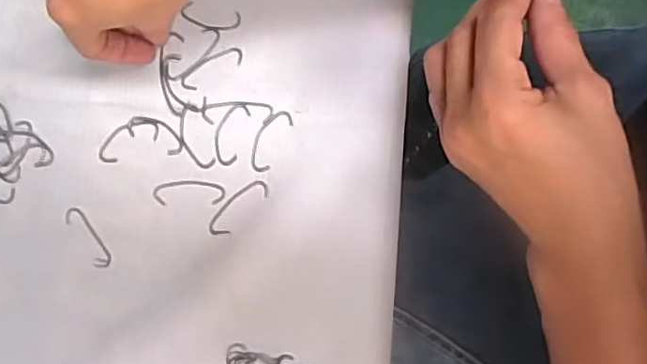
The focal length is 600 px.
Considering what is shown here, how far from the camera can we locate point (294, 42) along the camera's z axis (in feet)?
1.189

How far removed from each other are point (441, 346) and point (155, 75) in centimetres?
24.8

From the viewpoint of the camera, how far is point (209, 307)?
1.101 ft

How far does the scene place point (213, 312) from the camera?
1.099 ft

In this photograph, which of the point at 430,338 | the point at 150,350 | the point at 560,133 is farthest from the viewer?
the point at 430,338

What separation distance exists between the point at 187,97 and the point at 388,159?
0.125m

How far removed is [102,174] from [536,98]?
0.238 m

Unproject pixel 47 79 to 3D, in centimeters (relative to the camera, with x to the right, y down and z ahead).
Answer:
(-16.5, -6.1, 35.1)

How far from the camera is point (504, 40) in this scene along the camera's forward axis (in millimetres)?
247

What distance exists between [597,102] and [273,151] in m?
0.176

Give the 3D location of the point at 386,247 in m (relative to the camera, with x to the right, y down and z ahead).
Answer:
(0.036, 0.037, 0.350)

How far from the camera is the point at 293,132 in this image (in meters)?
0.354

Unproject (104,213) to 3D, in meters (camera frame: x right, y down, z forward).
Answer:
(-0.126, 0.018, 0.341)

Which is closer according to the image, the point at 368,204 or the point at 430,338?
the point at 368,204

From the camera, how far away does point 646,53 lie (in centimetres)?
45.5

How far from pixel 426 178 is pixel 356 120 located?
0.103 metres

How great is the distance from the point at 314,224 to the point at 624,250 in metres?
0.162

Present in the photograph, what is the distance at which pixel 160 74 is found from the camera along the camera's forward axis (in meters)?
0.355

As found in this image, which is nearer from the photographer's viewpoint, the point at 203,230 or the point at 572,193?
the point at 572,193

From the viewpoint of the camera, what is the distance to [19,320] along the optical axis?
0.329 m

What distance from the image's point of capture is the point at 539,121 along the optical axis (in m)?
0.240

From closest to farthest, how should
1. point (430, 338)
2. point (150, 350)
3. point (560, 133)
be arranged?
point (560, 133)
point (150, 350)
point (430, 338)
